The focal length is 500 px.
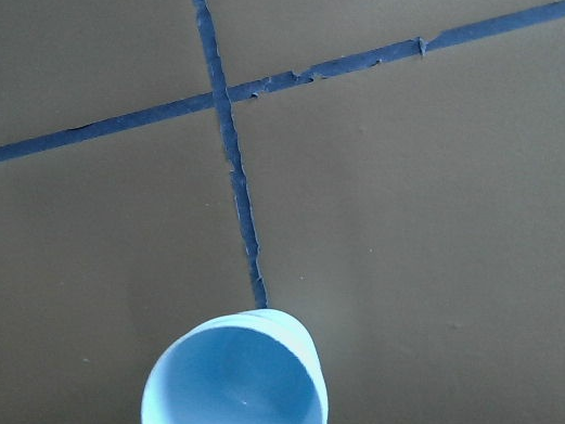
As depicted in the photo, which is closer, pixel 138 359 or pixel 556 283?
pixel 556 283

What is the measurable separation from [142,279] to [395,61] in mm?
207

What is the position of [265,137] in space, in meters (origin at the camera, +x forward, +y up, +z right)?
(0.311, 0.047, -0.011)

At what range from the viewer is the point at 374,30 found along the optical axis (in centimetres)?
30.4

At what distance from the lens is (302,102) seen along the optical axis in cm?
30.9

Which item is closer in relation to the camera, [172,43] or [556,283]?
[556,283]

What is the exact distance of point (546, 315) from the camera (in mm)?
289

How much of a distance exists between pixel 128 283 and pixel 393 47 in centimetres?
22.1

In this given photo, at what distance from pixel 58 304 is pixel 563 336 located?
30.8 centimetres

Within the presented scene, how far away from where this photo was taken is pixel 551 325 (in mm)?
289

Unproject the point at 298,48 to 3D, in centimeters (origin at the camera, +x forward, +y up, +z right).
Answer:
(31.0, 10.2, 1.0)

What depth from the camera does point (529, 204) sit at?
0.291 metres

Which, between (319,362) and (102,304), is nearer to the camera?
(319,362)

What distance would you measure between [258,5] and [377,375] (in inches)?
9.39

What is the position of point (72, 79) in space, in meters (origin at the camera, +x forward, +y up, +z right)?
(0.328, 0.088, -0.139)

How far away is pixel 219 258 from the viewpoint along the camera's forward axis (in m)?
0.313

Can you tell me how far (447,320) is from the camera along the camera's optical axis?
11.65 inches

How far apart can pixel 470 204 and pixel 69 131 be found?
0.257m

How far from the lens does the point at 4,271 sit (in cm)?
33.1

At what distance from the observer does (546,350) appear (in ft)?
0.948

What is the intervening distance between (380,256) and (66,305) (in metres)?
0.203
